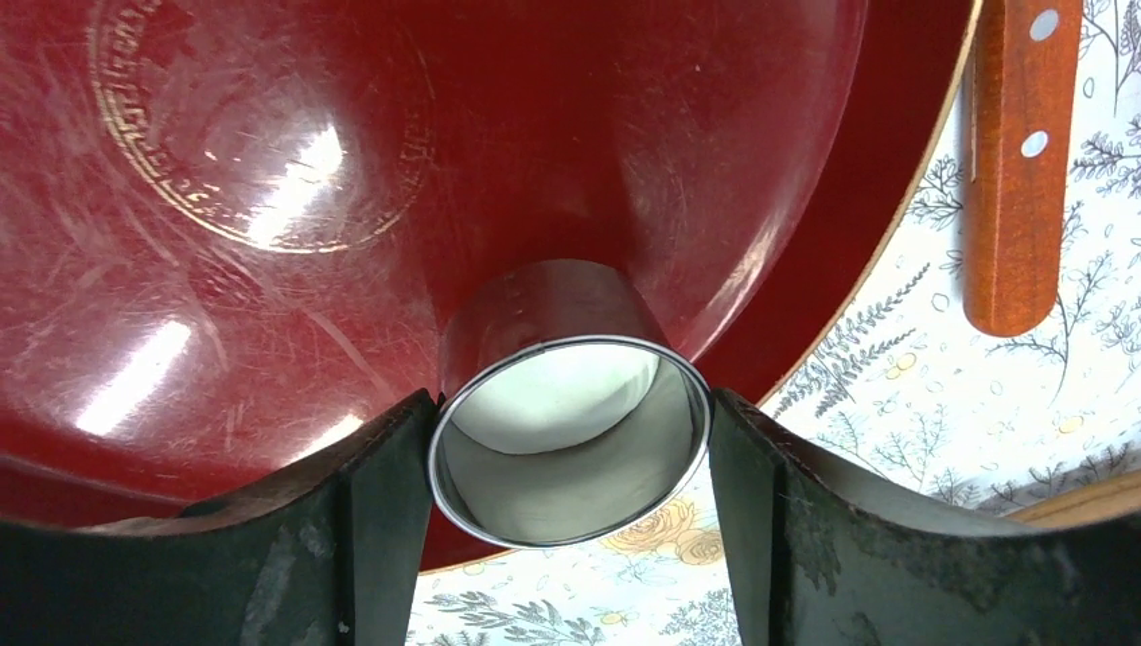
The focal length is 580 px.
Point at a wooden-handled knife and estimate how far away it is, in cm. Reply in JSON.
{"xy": [1019, 162], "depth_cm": 15.8}
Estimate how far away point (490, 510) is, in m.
0.148
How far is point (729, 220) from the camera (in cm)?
16.8
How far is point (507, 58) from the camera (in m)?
0.132
